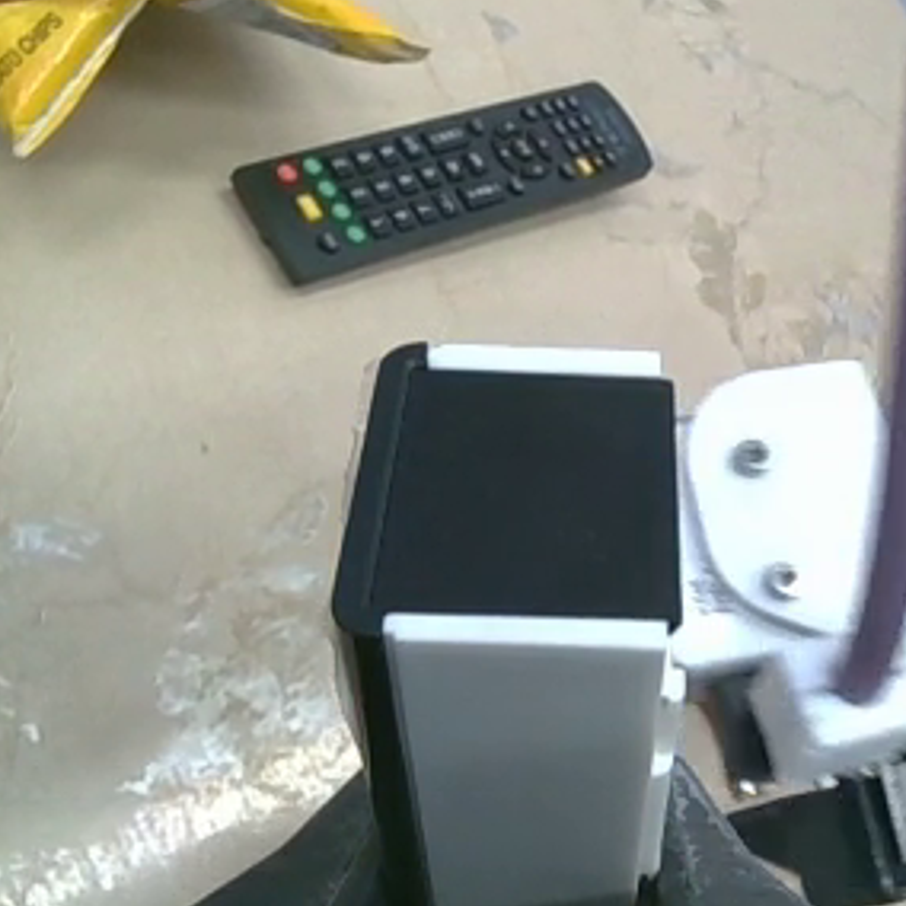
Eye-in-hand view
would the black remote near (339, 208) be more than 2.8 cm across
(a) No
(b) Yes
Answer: b
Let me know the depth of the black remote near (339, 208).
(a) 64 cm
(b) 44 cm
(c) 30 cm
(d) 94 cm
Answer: b
